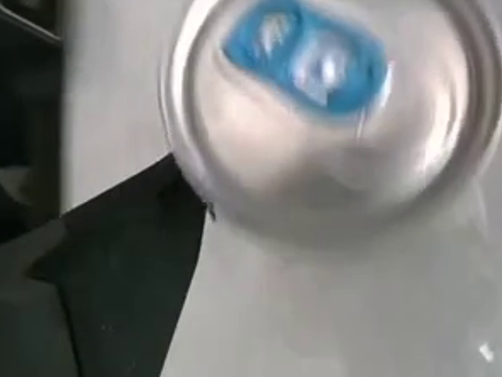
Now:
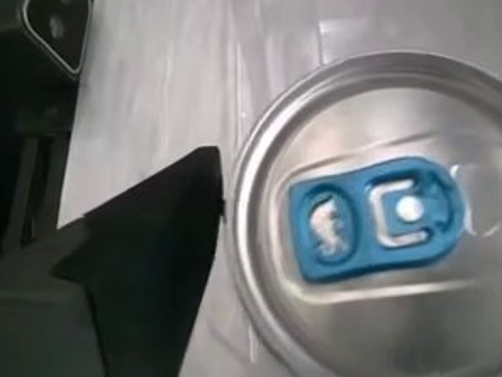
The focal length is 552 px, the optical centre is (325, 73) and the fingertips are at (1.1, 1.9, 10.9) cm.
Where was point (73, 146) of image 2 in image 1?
[69, 105]
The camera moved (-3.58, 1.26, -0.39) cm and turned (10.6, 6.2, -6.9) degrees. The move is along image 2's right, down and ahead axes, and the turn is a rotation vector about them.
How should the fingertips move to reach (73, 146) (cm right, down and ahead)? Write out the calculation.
In image 1: (69, 105)
Lens distortion: small
With the camera's turn undone = (69, 105) rotated by (-10.6, -6.2, 6.9) degrees = (-24, 177)
Shift in x = -24 - 73 = -97 px
Pixels from centre = -24 - 325 = -349 px
Depth = (focal length · move right - pixels from centre · move ahead) / shift = (552 · (-3.58) - (-349) · (-0.39)) / (-97) = (-1976.16 - 136.11) / (-97) = -2112.27 / (-97) = 21.8 cm
Right of the camera = (x - centre x) · depth / focal length = (73 - 325) · 21.8 / 552 = -10.0 cm
Down from the camera = (y - centre y) · depth / focal length = (146 - 73) · 21.8 / 552 = 2.9 cm
From the fingertips = (right, down, depth) - fingertips = (-10.0, 2.9, 21.8) - (1.1, 1.9, 10.9) = (-11.1, 1.0, 10.9) cm
Between the fingers? no
